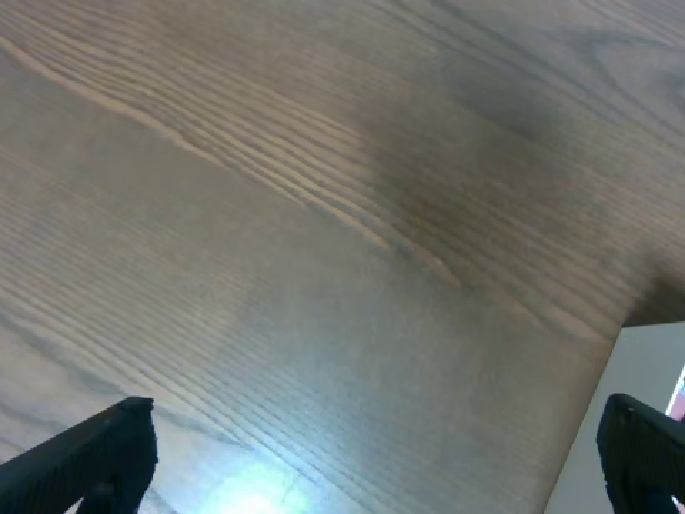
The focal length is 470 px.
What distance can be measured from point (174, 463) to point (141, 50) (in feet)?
1.14

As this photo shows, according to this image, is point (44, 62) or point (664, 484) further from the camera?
point (44, 62)

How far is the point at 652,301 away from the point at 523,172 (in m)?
0.15

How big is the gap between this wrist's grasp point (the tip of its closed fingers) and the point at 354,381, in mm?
263

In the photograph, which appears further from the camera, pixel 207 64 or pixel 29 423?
pixel 207 64

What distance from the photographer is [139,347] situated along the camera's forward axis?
36.4 centimetres

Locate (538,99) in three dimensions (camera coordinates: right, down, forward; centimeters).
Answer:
(17.1, -13.7, 39.3)

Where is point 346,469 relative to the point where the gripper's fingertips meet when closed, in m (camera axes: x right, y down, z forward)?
(-0.001, 0.121, 0.243)

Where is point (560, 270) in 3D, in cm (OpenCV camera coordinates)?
(17.5, 1.1, 36.1)

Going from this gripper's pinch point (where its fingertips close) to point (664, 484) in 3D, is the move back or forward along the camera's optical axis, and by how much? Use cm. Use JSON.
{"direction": "back", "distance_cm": 2.8}

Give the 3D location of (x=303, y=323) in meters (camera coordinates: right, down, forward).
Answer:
(-0.030, 0.051, 0.362)

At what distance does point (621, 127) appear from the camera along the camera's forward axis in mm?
384

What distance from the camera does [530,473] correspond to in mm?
331

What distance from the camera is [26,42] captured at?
0.42 m

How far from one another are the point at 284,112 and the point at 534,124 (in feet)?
0.70

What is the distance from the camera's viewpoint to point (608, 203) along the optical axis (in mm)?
371

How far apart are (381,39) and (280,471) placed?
367 millimetres

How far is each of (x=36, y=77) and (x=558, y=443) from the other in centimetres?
52.7

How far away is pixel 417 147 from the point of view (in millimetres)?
388

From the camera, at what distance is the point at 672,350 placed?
11.00 inches

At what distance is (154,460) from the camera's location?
102 mm

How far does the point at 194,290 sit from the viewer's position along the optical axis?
371mm

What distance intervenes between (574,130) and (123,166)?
0.38 m

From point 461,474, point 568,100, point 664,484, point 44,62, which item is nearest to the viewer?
point 664,484

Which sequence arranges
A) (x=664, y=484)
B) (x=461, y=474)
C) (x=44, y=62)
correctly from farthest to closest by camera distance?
(x=44, y=62) → (x=461, y=474) → (x=664, y=484)

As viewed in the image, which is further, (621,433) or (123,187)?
(123,187)

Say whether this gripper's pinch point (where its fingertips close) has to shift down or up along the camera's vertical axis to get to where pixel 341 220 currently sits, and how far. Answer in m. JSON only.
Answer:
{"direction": "up", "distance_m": 0.063}
